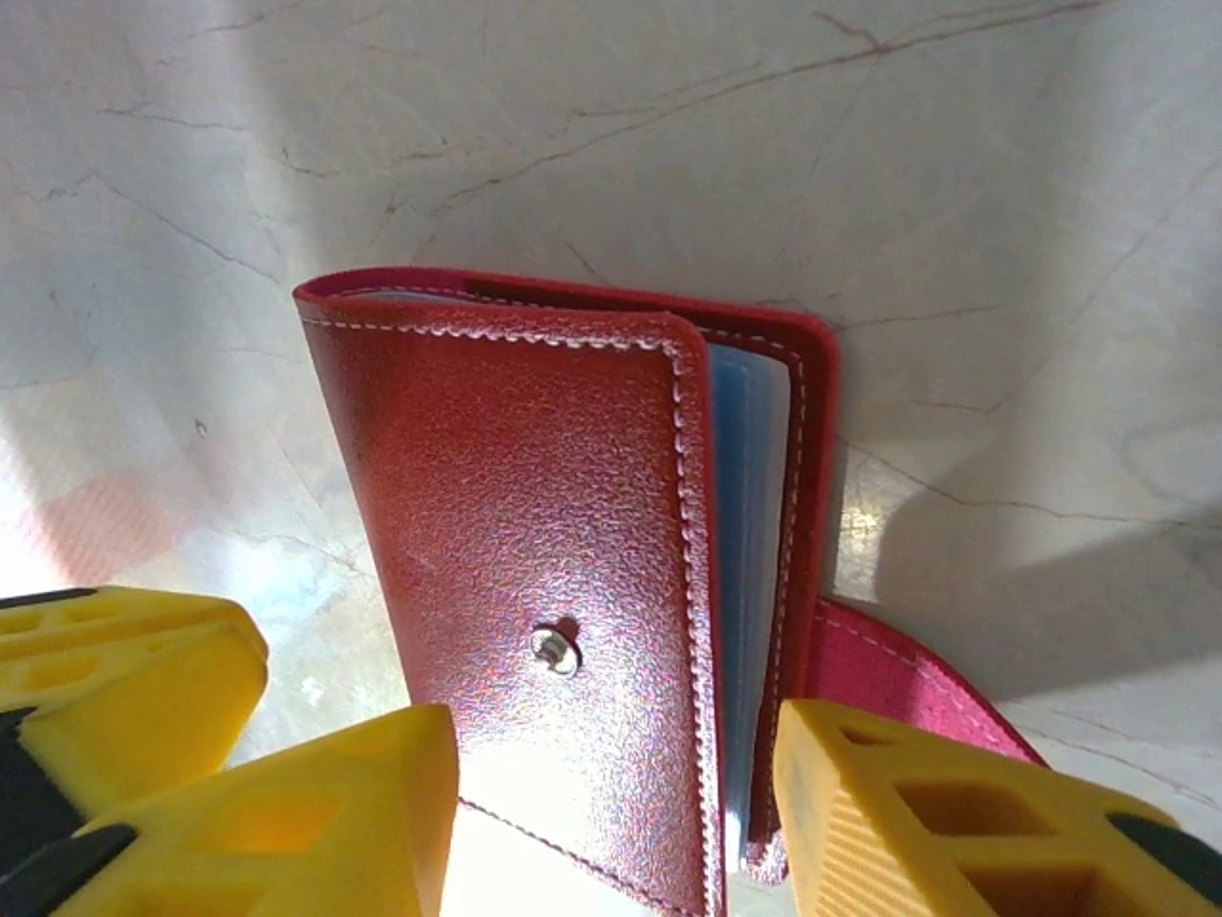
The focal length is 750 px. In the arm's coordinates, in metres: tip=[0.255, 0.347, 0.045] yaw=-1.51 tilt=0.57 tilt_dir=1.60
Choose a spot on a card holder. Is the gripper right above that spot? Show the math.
Card holder: at (524, 430)
Where the gripper would land: (661, 686)
Offset right in the picture ≈ -0.019 m
Offset up in the picture ≈ 0.034 m
Picture right, in the arm's axes = (cos(yaw), sin(yaw)) = (cos(-1.51), sin(-1.51)) = (0.061, -0.998)
Picture up, in the arm's axes = (-sin(yaw), cos(yaw)) = (0.998, 0.061)
Move = offset right × picture right + offset up × picture up = -0.019 × (0.061, -0.998) + 0.034 × (0.998, 0.061) = (0.033, 0.021) m
New position = tip + move = (0.255, 0.347) + (0.033, 0.021) = (0.288, 0.368) m
Length of the move = √(0.033² + 0.021²) = 0.039 m
Lined up (within 0.02 m)? 0.039 ≥ 0.02, so no
